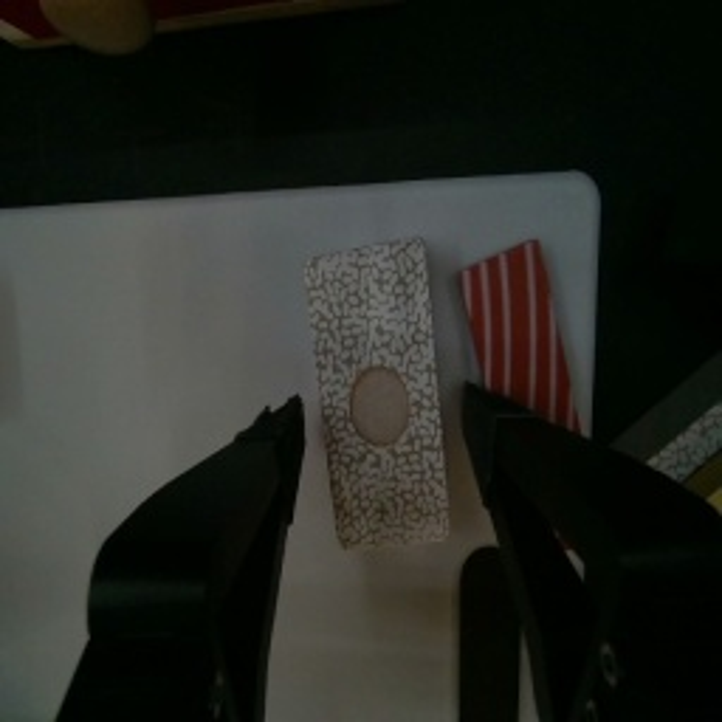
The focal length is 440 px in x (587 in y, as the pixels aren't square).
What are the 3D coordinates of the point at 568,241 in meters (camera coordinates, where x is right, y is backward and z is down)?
(0.067, -0.142, -0.029)

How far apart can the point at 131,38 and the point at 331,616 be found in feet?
0.51

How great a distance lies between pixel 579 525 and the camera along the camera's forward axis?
0.08 metres

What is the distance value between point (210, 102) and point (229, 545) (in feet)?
0.42

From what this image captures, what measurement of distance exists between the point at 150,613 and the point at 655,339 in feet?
0.50

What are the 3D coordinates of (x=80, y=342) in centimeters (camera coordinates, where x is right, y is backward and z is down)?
(-11.4, -17.8, -0.6)

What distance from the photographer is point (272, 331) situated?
16.3 cm

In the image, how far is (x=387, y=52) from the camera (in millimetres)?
147

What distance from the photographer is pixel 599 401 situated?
5.82 inches

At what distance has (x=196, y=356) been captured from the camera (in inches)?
6.67

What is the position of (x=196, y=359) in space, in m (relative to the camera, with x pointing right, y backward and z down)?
(-0.063, -0.169, -0.001)

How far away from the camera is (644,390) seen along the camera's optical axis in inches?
5.71

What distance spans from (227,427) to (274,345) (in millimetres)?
32

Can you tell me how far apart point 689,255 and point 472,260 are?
0.213 feet

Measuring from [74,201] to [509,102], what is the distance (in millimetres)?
165

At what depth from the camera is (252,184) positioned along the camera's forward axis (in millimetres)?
160

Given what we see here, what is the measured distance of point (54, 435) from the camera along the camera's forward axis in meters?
0.19

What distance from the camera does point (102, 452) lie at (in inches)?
7.17
